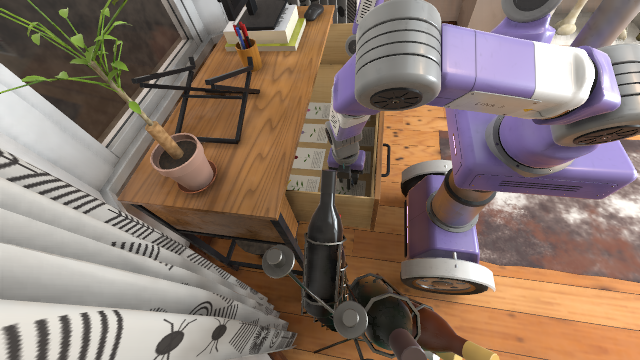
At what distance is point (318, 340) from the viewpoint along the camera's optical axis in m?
1.18

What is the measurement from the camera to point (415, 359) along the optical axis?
296mm

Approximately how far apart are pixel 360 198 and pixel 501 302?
1.03 metres

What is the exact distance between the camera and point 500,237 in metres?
1.34

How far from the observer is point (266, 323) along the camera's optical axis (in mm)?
937

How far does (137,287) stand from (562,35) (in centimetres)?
232.9

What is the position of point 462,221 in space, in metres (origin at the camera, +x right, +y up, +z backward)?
(0.527, -0.154, -0.963)

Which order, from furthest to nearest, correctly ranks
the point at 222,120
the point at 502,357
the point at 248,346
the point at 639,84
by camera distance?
the point at 502,357
the point at 222,120
the point at 248,346
the point at 639,84

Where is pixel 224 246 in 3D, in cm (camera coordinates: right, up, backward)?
(-54.2, -37.7, -147.7)

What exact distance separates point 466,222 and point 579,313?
0.74 m

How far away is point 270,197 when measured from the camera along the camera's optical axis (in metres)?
0.66

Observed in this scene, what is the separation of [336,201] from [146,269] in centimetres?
44.0

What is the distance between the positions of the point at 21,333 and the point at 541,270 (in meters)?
1.68

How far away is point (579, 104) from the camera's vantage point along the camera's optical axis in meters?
0.31

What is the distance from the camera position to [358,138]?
0.58 metres

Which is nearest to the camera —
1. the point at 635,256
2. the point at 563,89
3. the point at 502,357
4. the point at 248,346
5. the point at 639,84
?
the point at 563,89

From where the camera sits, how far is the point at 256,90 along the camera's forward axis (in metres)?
0.84

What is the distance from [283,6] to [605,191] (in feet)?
3.69

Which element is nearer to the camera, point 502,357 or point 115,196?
point 115,196

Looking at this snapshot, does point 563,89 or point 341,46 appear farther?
point 341,46

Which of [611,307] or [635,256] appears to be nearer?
[611,307]

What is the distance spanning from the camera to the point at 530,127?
17.88 inches

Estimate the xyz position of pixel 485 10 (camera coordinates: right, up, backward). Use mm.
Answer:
(1140, 1167, -1793)
